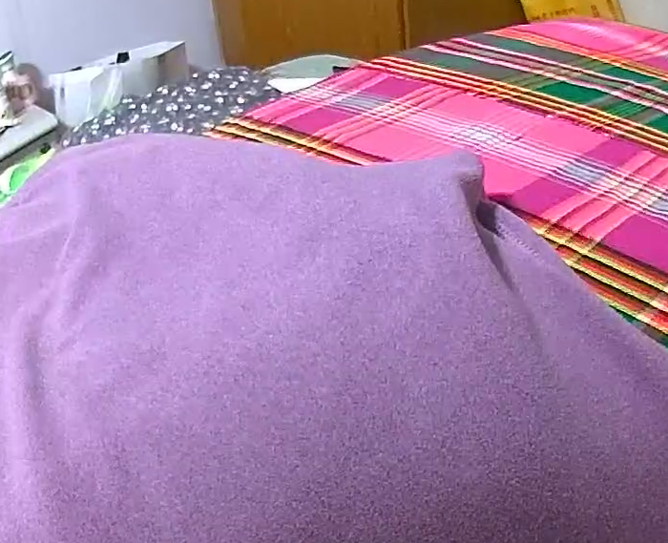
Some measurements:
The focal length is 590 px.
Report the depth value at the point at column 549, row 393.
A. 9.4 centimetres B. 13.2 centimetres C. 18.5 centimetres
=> B. 13.2 centimetres
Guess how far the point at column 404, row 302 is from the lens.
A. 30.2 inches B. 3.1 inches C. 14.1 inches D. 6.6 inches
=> D. 6.6 inches
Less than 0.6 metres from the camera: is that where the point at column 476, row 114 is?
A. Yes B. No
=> A. Yes
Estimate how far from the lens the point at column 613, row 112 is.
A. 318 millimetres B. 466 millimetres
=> A. 318 millimetres
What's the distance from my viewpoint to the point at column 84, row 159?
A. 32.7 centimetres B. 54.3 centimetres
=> A. 32.7 centimetres
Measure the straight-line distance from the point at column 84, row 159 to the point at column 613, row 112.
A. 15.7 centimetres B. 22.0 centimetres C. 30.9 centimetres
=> C. 30.9 centimetres
